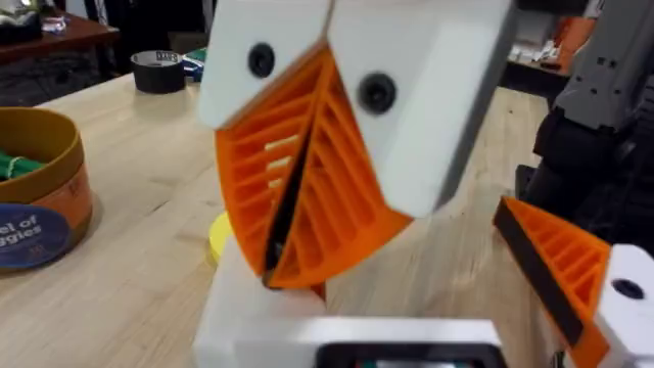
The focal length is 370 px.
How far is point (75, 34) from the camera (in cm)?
116.7
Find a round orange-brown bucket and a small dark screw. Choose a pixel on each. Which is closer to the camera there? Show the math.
Round orange-brown bucket: pixel (46, 210), depth ≈ 30.4 cm
Small dark screw: pixel (262, 54), depth ≈ 13.1 cm
Comparison: 13.1 < 30.4
Answer: small dark screw
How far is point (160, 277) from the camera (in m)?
0.338
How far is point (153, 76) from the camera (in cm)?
62.9
